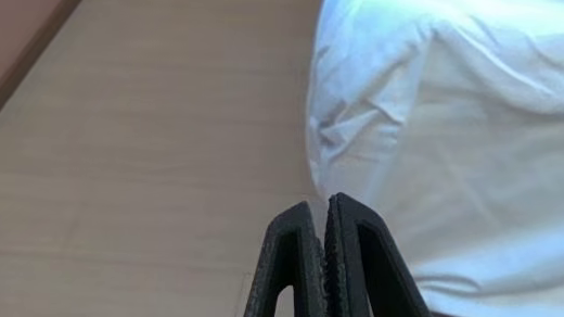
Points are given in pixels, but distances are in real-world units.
From the point at (101, 73) to the point at (336, 143) it is 1.04 meters.
Between the point at (101, 73) and the point at (336, 143), the more distant from the lens is the point at (101, 73).
A string stretched from the point at (217, 269) to the point at (46, 86) would measure 0.65 meters.
